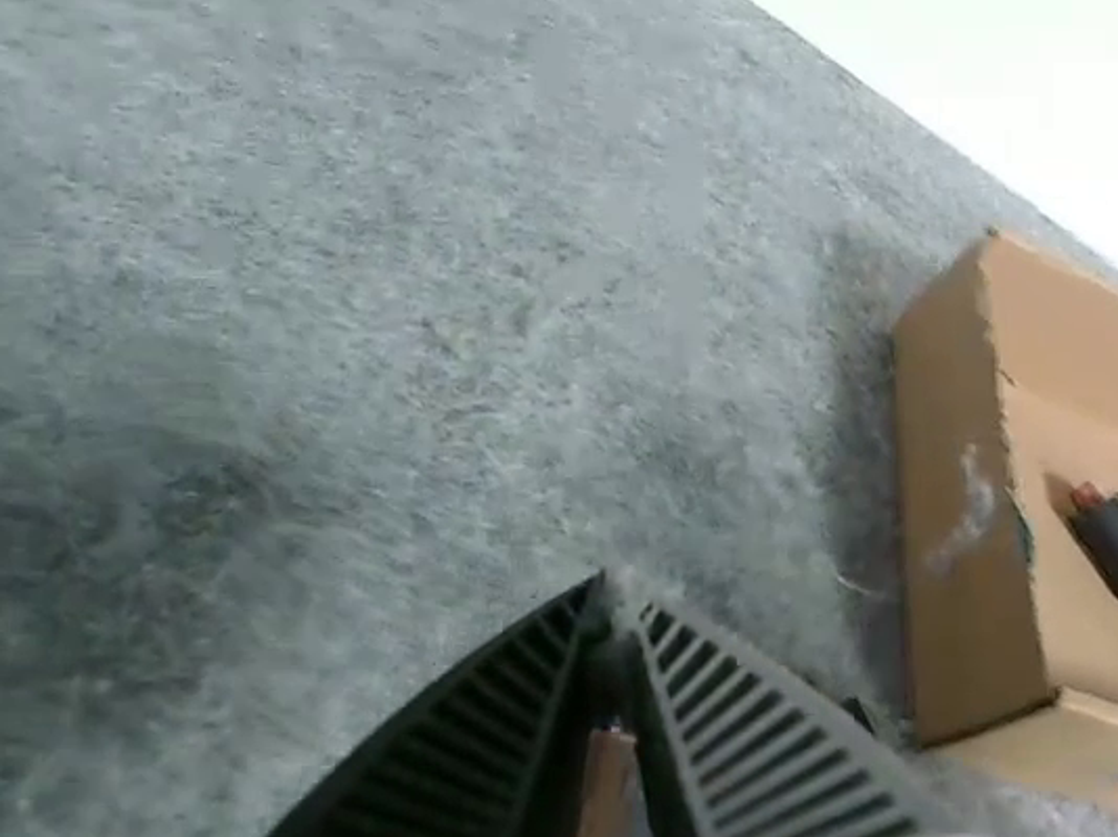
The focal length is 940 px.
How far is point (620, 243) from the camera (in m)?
0.291
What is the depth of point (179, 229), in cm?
22.8
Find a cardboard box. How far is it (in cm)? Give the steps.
Pixel: (953, 507)
Edges: (1116, 289), (1116, 808)
Span in the image = 808 - 289 = 519 px
Physical span ≈ 15.7 cm
Distance = focal length · physical span / span in the image = 940 · 15.7 / 519 = 28.4 cm
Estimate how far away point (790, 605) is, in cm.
25.2
